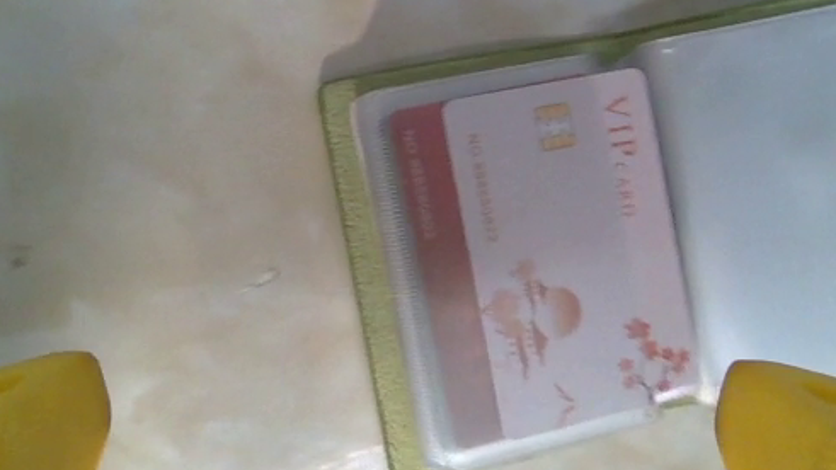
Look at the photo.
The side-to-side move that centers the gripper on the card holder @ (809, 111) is 0.101 m right.
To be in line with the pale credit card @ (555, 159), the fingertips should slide 0.036 m right.
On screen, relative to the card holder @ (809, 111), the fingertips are lower.
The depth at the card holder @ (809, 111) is 0.169 m.
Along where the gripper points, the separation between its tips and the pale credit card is 0.078 m.
